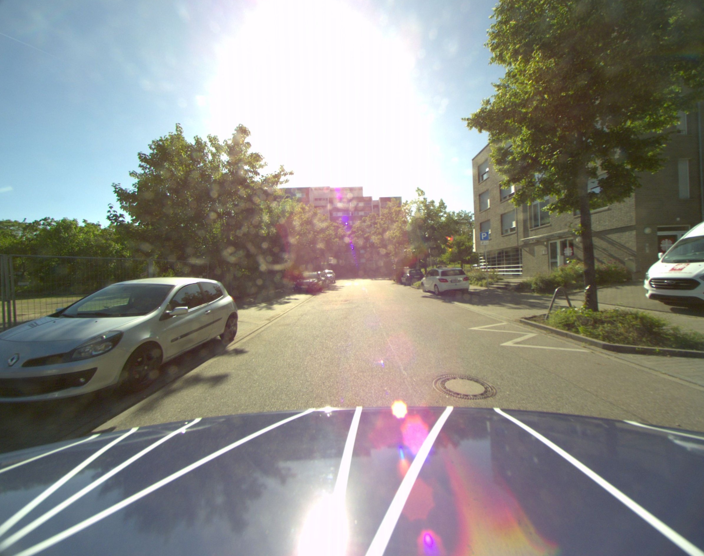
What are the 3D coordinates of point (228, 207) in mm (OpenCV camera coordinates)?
(-5629, -3258, 12427)

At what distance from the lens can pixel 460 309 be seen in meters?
10.7

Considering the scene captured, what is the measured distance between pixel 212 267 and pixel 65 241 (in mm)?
30843

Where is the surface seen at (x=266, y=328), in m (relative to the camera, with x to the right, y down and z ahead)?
(-2.58, 1.53, 8.31)

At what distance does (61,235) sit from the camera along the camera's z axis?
101 feet

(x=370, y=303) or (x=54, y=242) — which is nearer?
(x=370, y=303)

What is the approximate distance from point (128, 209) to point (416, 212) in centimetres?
1582

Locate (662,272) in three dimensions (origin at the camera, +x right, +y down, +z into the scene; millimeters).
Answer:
(8751, -160, 7242)

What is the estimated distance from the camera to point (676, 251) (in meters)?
7.61

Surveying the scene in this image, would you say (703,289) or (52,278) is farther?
(52,278)

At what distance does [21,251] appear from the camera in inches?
1430

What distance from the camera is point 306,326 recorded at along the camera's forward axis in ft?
27.2

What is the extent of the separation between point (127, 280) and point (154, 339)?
3700cm

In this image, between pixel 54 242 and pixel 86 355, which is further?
pixel 54 242

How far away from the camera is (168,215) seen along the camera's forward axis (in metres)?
10.8

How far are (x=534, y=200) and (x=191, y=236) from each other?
12568 mm

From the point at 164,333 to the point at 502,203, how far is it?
2485 cm

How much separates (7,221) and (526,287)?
10975cm

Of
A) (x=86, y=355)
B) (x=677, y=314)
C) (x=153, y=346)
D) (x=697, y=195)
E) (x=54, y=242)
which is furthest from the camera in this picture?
(x=54, y=242)

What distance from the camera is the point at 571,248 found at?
15.6 m

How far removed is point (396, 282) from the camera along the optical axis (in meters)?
28.3

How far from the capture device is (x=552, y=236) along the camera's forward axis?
16499 millimetres

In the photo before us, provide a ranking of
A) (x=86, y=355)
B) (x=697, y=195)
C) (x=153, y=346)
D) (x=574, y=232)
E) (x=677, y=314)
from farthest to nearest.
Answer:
(x=697, y=195) → (x=677, y=314) → (x=574, y=232) → (x=153, y=346) → (x=86, y=355)
